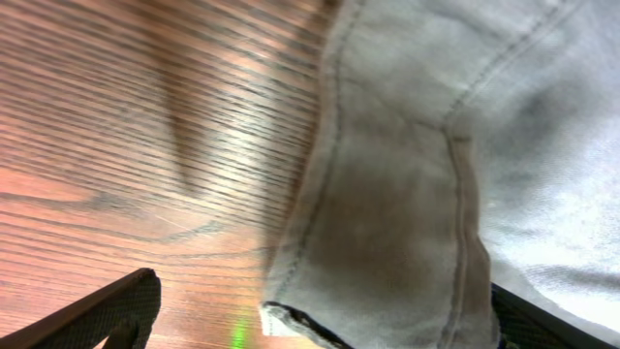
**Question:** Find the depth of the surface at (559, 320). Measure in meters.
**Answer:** 0.065 meters

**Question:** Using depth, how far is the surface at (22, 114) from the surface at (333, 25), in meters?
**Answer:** 0.089 meters

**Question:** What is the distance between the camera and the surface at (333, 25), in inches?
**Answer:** 2.8 inches

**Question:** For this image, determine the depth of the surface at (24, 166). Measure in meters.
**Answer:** 0.100 meters

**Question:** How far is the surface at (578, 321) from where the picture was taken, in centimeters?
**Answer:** 17.0 centimeters

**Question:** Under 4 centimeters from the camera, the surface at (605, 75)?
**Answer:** no

